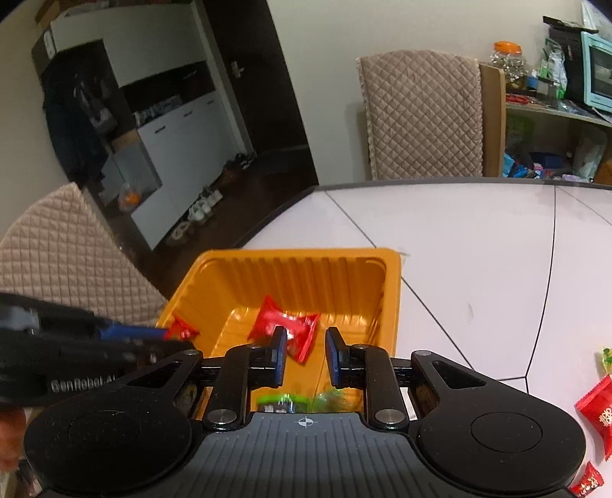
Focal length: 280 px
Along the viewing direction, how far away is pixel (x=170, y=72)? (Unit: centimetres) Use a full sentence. The depth of pixel (x=170, y=72) is 190.3cm.
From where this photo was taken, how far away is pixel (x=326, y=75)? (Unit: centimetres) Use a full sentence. The distance between the camera and pixel (x=326, y=75) comes out to 102.7cm.
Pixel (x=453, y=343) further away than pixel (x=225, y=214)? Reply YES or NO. NO
